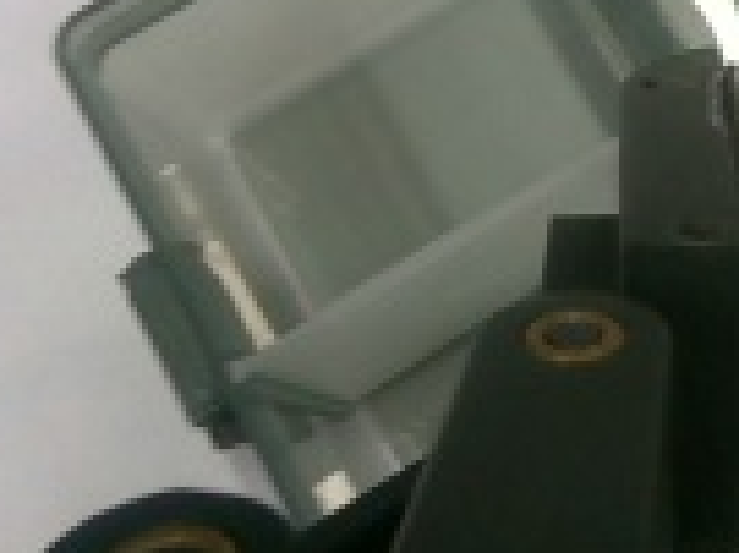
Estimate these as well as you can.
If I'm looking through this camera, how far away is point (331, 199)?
7.4 in
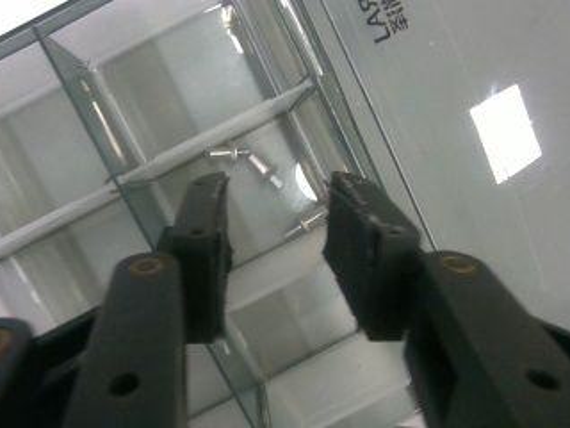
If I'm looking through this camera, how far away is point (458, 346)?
2.4 in
